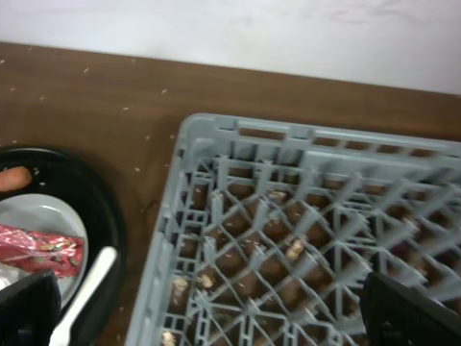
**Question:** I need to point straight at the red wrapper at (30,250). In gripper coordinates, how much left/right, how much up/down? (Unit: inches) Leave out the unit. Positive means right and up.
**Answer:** [-8.9, -7.2]

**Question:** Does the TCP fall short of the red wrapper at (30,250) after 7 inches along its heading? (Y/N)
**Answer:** Y

